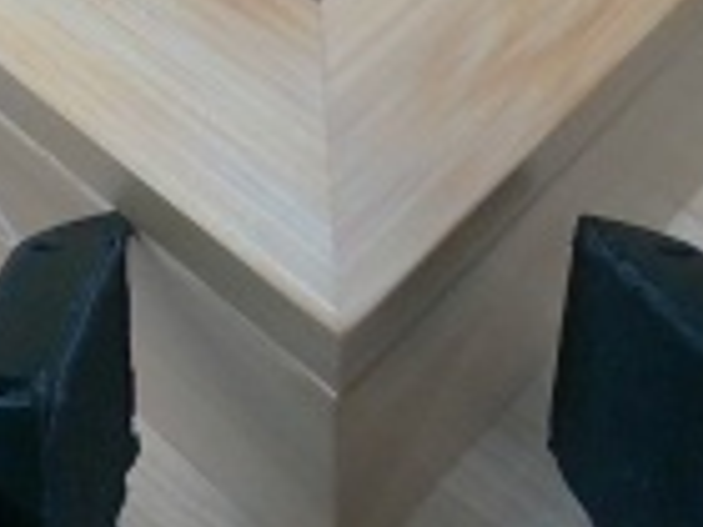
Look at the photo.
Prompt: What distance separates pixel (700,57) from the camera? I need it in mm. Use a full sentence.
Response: From the lens, pixel (700,57) is about 124 millimetres away.

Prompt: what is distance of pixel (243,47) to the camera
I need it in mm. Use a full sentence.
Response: The camera sees pixel (243,47) at a depth of 93 millimetres.

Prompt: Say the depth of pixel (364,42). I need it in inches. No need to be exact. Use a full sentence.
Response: Pixel (364,42) has a depth from the camera of 4 inches.

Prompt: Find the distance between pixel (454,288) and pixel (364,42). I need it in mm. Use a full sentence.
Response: The distance of pixel (454,288) from pixel (364,42) is about 22 millimetres.

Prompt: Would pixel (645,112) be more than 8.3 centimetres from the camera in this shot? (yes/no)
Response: Yes.

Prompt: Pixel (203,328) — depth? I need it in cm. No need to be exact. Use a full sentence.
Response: Pixel (203,328) has a depth from the camera of 10 centimetres.

